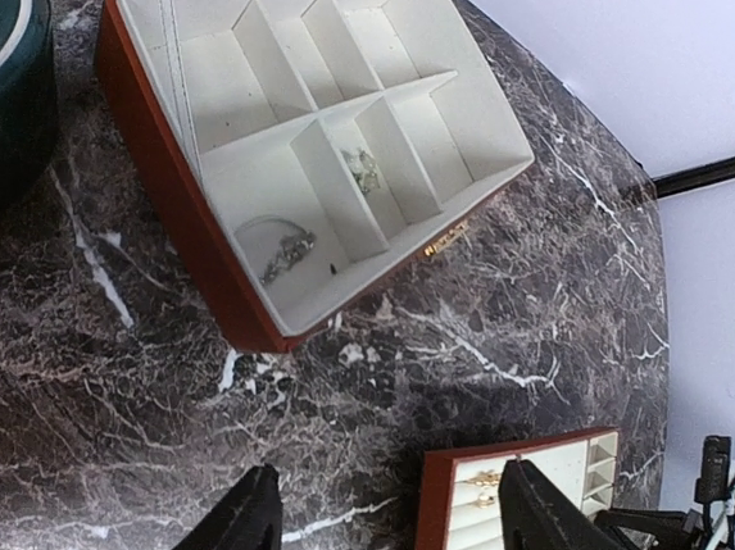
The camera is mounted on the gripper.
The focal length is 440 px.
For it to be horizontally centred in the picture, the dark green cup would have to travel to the right.
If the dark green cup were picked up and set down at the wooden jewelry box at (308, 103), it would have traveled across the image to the right.
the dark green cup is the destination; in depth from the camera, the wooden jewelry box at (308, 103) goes closer
